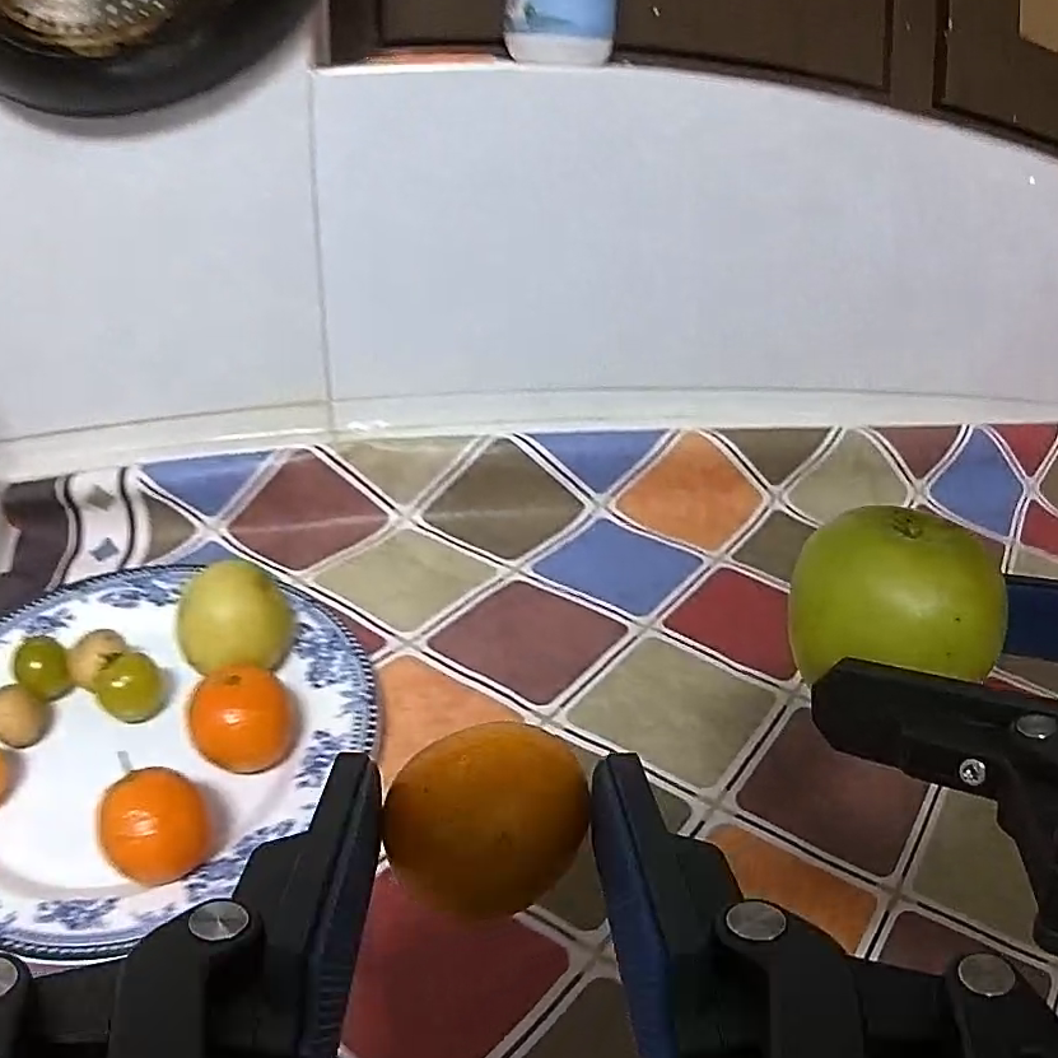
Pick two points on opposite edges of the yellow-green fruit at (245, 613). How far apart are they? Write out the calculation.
Real size ≈ 4.8 cm
Endpoints: (177, 618), (292, 611)
Size in the image = √((292 − 177)² + (618 − 611)²) = 115 px
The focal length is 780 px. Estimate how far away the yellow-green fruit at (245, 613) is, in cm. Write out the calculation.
Depth = focal length × real size ÷ size in the image = 780 × 4.8 ÷ 115 = 32.6 cm
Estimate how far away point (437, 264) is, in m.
0.392
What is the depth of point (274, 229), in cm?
37.0
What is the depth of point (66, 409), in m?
0.406
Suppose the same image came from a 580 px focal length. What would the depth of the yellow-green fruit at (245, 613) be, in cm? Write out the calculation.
Depth = focal length × real size ÷ size in the image = 580 × 4.8 ÷ 115 = 24.2 cm
